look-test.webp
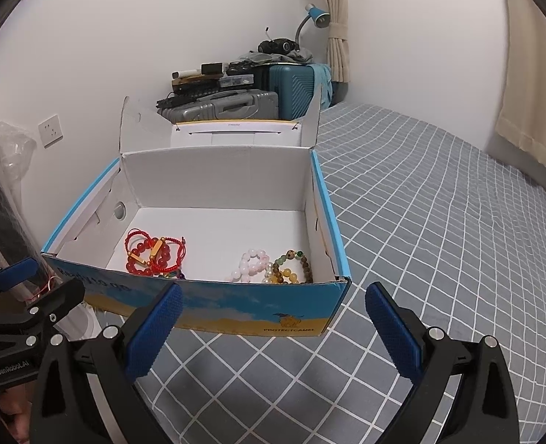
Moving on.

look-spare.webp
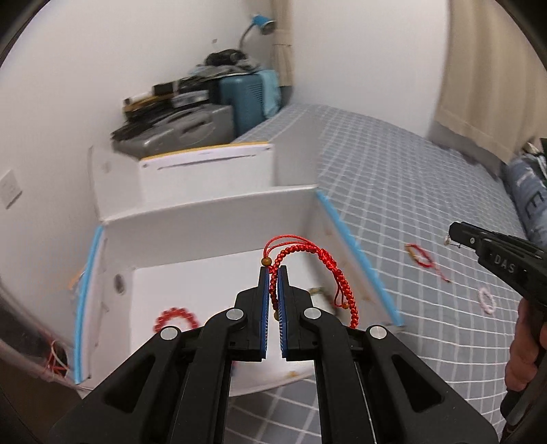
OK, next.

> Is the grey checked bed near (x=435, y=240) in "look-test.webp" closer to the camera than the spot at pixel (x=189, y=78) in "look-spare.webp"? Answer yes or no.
yes
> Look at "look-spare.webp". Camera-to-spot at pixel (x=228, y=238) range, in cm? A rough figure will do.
approximately 33 cm
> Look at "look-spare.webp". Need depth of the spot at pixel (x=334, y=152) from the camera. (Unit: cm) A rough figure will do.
approximately 73 cm
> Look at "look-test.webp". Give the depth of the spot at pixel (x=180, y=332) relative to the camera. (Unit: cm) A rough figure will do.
approximately 23 cm
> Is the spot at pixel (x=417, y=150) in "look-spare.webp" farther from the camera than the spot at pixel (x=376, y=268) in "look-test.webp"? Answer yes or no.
yes
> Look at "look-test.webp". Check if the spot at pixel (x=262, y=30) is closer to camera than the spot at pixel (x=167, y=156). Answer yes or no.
no
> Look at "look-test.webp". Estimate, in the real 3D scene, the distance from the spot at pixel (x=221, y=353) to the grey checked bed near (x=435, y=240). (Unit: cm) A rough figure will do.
approximately 41 cm
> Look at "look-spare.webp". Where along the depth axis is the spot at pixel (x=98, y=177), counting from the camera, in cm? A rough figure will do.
approximately 24 cm
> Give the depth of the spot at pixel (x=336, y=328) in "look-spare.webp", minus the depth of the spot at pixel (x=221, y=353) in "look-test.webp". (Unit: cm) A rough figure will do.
-15 cm
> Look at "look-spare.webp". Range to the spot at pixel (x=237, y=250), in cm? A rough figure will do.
approximately 36 cm
